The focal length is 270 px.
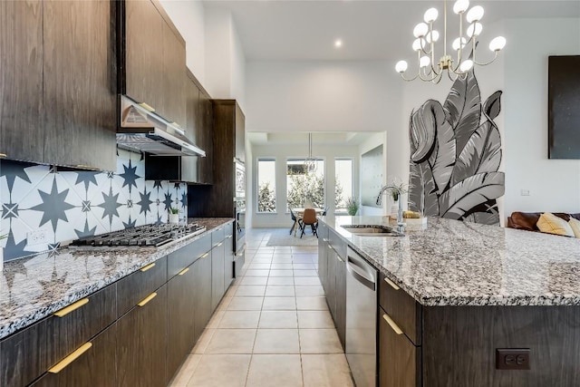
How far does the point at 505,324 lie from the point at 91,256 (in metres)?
1.76

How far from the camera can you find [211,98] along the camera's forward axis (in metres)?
3.84

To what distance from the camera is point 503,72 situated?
4410 mm

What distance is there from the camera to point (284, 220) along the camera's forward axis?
9719mm

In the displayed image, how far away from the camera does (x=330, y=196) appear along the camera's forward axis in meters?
9.78

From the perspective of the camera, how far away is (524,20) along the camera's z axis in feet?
14.5

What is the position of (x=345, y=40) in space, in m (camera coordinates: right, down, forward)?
(1.03, -2.83, 5.05)

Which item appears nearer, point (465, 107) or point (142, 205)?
point (142, 205)

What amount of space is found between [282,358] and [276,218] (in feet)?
25.1

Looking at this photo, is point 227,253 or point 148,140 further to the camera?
point 227,253

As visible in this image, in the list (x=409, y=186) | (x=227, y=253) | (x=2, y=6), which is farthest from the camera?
(x=409, y=186)

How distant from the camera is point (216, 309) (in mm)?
2889

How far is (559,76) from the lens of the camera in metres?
4.39

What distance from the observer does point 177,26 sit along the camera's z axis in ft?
10.5

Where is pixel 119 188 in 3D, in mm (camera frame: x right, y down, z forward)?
(-1351, -43, 2160)

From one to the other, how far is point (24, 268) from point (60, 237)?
46 centimetres

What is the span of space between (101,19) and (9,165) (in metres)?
0.87

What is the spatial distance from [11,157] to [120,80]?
0.80 metres

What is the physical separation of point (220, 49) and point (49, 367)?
4.33 m

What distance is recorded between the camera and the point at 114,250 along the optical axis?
1.52 meters

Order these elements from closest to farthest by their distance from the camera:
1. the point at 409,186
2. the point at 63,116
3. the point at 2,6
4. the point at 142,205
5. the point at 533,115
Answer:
the point at 2,6, the point at 63,116, the point at 142,205, the point at 533,115, the point at 409,186

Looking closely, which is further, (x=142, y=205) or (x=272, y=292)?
(x=272, y=292)

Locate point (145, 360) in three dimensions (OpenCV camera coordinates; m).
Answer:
(-0.72, 0.84, 1.37)
